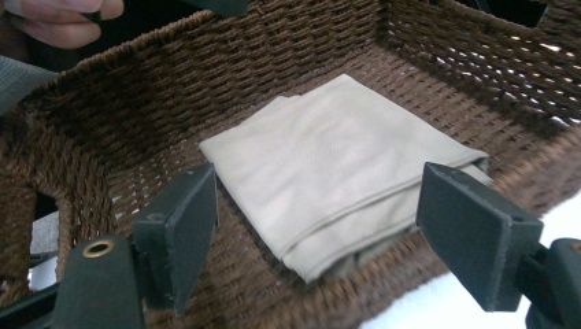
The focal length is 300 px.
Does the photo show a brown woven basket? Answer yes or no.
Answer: Yes
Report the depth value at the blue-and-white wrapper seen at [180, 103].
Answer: No blue-and-white wrapper in view
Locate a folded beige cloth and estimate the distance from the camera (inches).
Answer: [329, 165], 9.3 inches
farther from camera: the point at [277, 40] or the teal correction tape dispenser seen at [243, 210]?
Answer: No teal correction tape dispenser visible
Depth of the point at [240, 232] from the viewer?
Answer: 9.6 inches
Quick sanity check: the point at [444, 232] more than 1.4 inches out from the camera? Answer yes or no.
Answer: Yes
